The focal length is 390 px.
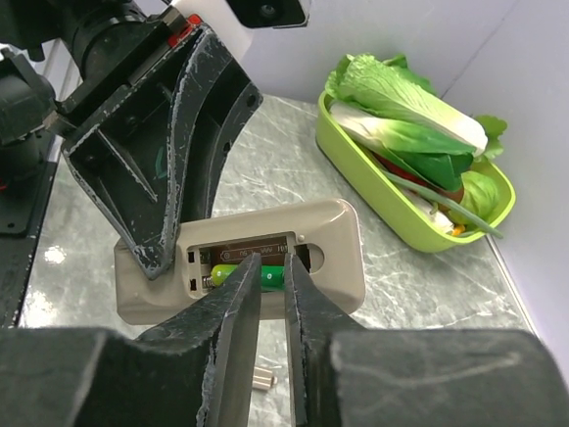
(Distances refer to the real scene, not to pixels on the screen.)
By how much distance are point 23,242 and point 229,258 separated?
366 mm

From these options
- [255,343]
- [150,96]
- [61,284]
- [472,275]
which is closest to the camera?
[255,343]

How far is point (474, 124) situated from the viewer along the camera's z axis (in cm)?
66.1

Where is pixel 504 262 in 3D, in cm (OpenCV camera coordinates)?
(40.5, 9.1, 70.1)

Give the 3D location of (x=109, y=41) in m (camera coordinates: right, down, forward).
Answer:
(-0.099, -0.097, 0.216)

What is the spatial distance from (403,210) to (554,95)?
33.9cm

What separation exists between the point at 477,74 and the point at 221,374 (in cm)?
88.7

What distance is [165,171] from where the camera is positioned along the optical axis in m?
0.19

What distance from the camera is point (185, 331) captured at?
77 millimetres

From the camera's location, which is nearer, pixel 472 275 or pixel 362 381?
pixel 362 381

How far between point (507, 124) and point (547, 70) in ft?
0.35

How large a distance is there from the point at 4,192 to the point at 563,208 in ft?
2.62

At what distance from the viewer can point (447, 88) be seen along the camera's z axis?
85.9 cm

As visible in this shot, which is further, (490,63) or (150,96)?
(490,63)

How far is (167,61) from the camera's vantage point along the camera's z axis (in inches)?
7.41

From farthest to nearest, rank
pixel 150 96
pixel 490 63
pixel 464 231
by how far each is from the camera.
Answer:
pixel 490 63, pixel 464 231, pixel 150 96

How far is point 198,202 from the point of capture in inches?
8.24

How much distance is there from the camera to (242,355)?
10.0 cm

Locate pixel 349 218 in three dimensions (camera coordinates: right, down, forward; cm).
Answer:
(2.6, 0.2, 15.7)

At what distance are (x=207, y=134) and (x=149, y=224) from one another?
0.07 meters

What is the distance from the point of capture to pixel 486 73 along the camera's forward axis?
2.538ft

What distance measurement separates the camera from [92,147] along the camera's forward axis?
197 mm

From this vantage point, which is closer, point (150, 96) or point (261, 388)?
point (150, 96)
